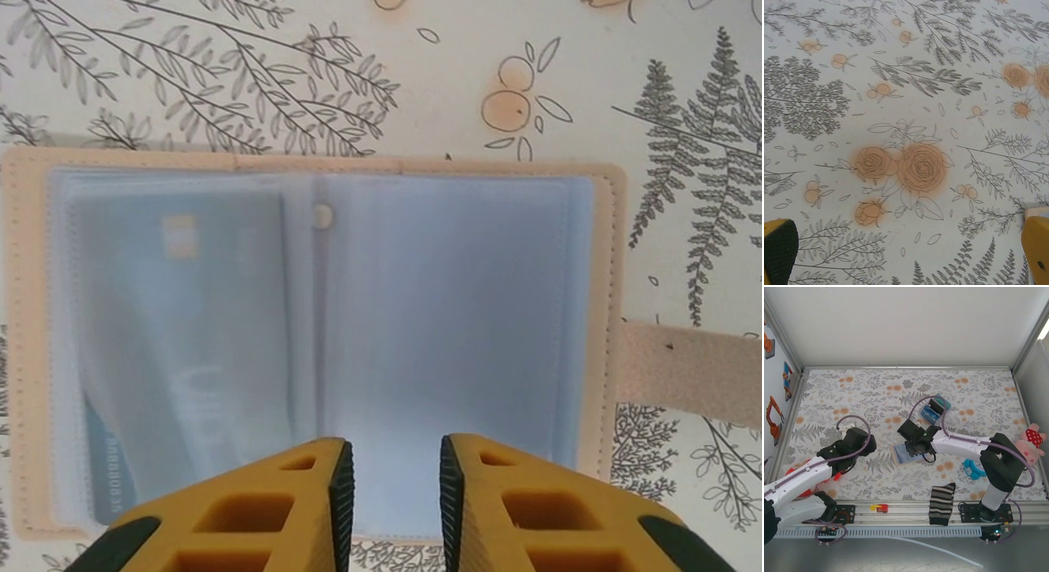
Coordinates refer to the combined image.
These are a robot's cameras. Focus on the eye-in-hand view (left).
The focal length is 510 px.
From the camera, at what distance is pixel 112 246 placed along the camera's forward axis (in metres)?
0.139

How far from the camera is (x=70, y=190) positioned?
0.138m

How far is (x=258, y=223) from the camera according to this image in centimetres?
13.7

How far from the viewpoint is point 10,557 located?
0.148 meters

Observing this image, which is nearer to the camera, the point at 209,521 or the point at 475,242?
the point at 209,521

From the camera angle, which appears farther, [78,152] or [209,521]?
[78,152]

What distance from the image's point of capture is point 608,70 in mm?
132

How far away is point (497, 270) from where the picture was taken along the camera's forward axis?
136mm

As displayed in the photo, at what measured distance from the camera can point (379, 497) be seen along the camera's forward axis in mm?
141

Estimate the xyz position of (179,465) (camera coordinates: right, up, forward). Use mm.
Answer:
(-56, -50, 143)

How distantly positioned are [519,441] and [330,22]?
0.124 metres

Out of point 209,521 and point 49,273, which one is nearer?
point 209,521

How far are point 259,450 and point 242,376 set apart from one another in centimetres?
2.1

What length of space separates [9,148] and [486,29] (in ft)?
0.431

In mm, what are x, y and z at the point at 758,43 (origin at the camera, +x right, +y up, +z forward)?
(100, 64, 130)

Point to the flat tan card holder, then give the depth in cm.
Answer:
[458,354], 13.8 cm

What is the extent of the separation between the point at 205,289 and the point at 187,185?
0.028m

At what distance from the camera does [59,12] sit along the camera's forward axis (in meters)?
0.135
